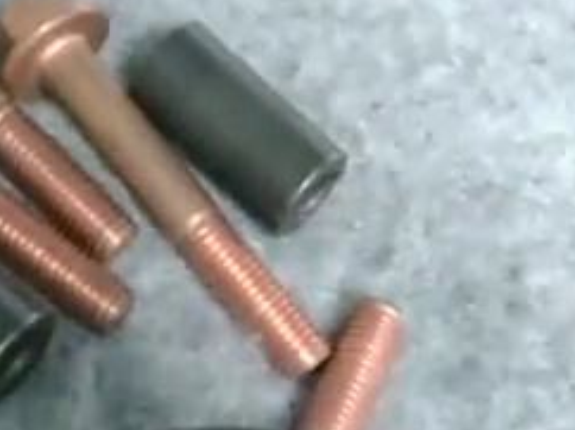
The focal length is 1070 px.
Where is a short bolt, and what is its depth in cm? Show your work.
Location: (343, 395)
Edge pixels: (305, 392), (368, 420)
Span in the image = √((368 - 305)² + (420 - 392)²) = 69 px
Real span ≈ 1.0 cm
Distance from the camera = focal length × real span / span in the image = 1070 × 1.0 / 69 = 15.5 cm
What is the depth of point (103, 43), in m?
0.18
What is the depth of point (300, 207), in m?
0.17
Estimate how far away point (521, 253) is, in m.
0.18
